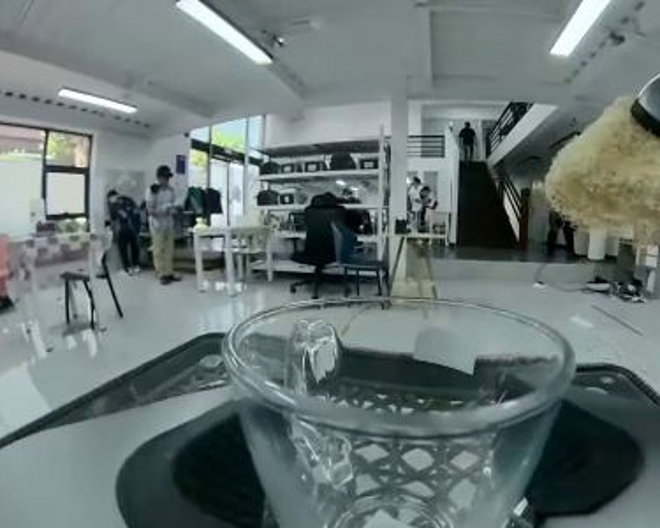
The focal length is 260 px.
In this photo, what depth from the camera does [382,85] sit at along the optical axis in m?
3.299

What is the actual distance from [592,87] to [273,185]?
4937mm

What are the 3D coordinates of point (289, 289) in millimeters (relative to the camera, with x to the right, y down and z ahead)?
(-486, 304, 3242)

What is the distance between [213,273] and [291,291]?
1.732 m

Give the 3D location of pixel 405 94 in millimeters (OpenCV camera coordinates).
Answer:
(965, -2402, 3223)

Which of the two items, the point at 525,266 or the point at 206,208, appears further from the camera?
the point at 206,208

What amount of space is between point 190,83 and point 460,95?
3827 mm

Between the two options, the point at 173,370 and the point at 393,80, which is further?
the point at 393,80

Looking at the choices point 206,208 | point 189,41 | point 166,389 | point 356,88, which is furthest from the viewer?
point 206,208

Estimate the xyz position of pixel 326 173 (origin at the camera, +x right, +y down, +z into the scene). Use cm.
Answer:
(-7.0, -115.0, 331.9)

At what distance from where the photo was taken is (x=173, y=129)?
4.634m

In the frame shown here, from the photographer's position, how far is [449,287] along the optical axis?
3.047 m

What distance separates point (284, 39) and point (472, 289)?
3.683 metres

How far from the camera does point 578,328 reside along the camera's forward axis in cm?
155.6

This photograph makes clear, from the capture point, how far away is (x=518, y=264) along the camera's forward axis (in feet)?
10.134

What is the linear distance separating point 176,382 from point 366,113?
6928mm

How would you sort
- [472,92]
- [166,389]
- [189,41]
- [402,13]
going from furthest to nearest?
[472,92] > [189,41] > [402,13] > [166,389]

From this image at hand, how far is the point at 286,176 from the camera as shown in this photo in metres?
3.560

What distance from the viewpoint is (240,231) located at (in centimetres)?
306.7

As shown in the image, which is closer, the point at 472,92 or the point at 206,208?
the point at 472,92

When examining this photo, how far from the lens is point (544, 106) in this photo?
115.29 inches

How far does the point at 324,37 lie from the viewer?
244.5cm

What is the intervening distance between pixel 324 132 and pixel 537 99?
493.8 centimetres
